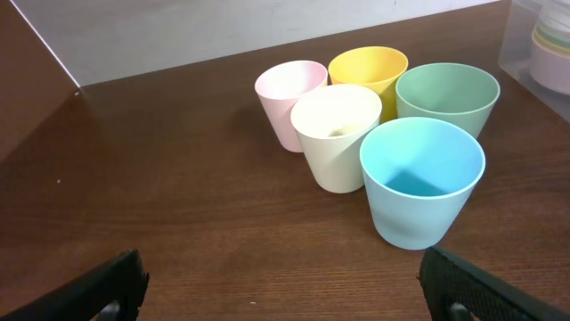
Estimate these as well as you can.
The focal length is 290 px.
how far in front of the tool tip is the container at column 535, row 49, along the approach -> 10 inches
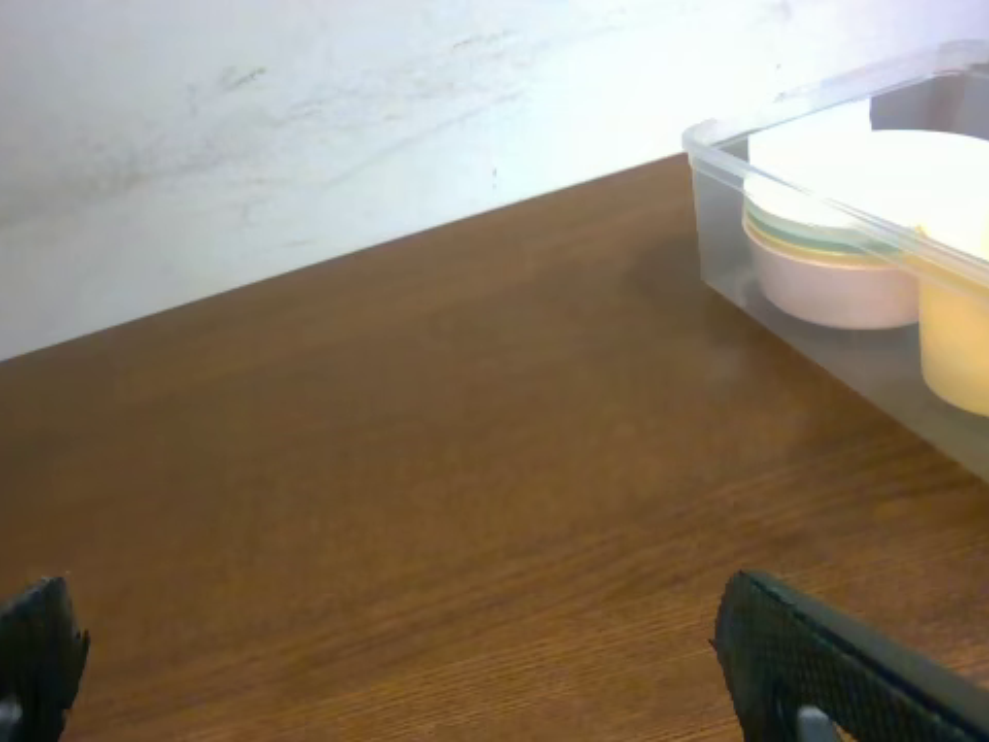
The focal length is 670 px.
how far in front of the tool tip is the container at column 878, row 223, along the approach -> 8 inches
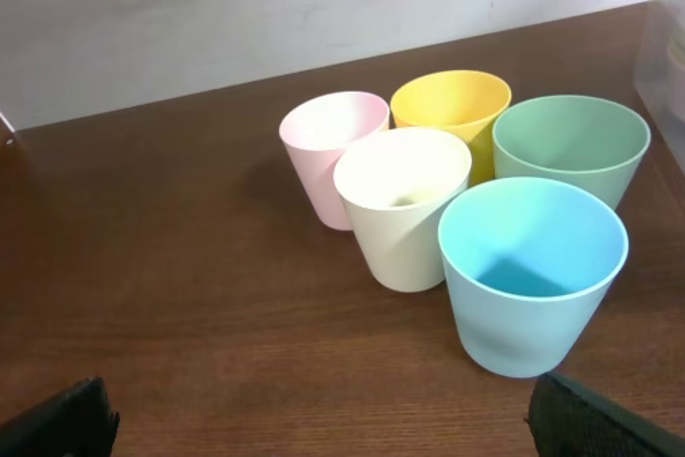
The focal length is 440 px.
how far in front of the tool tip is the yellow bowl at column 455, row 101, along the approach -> 10 inches
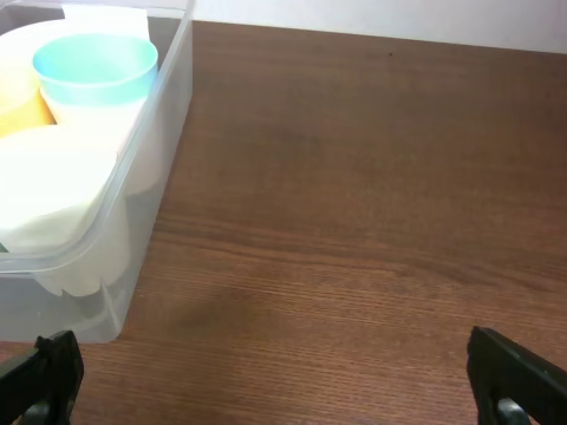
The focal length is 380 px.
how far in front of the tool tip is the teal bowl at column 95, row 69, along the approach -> 8 inches
